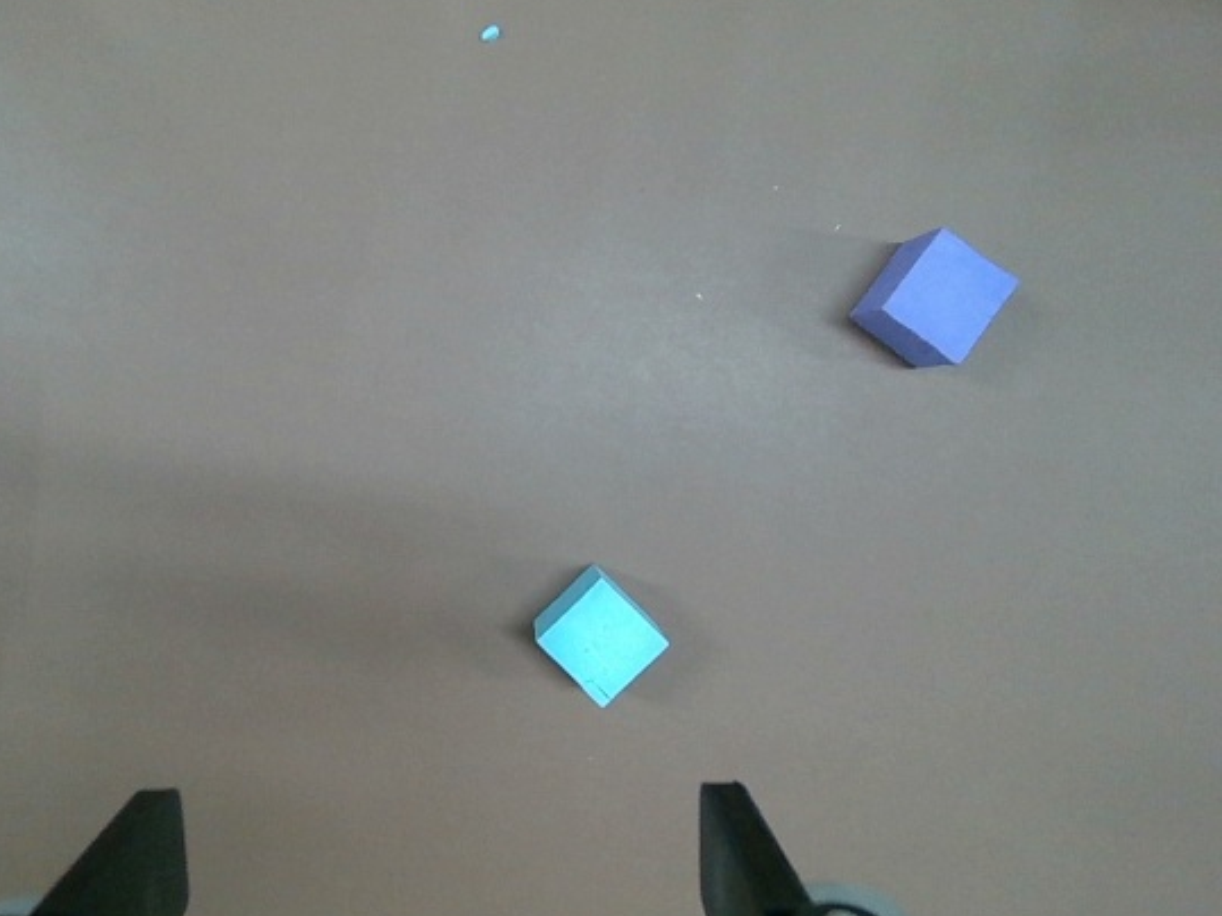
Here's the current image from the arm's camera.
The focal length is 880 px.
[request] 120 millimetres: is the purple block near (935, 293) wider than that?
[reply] No.
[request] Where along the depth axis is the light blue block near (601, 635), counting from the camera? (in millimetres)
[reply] Looks like 554 millimetres.
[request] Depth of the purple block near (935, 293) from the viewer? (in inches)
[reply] Estimated at 20.8 inches.
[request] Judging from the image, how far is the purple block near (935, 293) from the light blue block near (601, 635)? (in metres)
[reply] Roughly 0.292 metres in a straight line.
